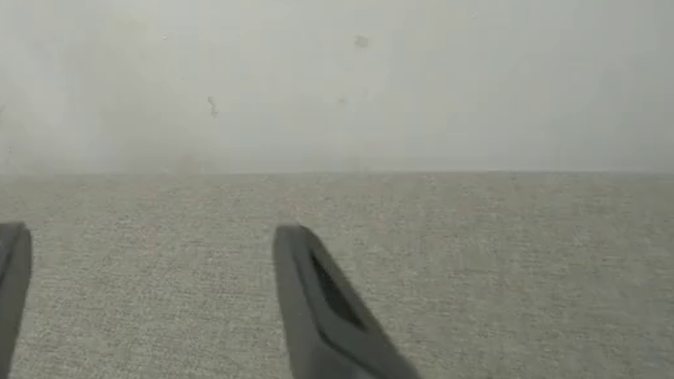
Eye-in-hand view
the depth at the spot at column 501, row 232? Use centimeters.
34.0
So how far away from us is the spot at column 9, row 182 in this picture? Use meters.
0.437
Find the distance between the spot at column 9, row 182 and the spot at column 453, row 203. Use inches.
12.1
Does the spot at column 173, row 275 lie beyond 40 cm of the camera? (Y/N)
N.
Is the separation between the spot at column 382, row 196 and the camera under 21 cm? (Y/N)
N.
